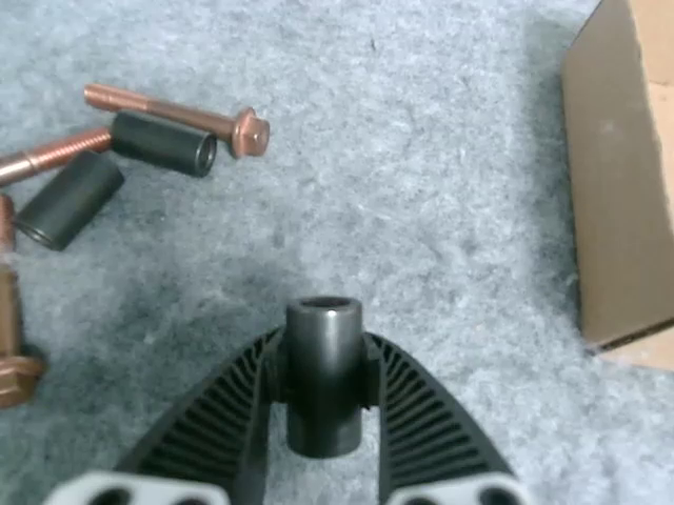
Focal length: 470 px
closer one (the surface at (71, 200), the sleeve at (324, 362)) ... The sleeve at (324, 362).
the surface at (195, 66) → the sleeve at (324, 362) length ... 154 millimeters.
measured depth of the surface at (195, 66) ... 206 millimeters.
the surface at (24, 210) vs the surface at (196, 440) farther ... The surface at (24, 210).
